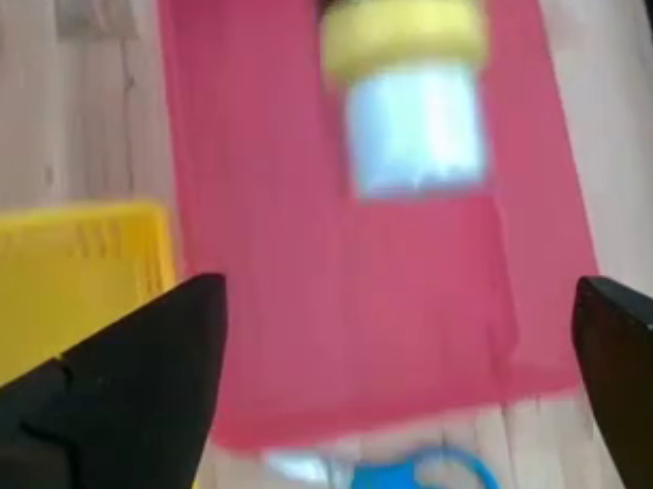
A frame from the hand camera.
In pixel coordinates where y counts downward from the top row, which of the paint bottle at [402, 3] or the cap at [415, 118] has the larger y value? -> The cap.
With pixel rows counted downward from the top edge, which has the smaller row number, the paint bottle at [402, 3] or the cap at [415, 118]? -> The paint bottle.
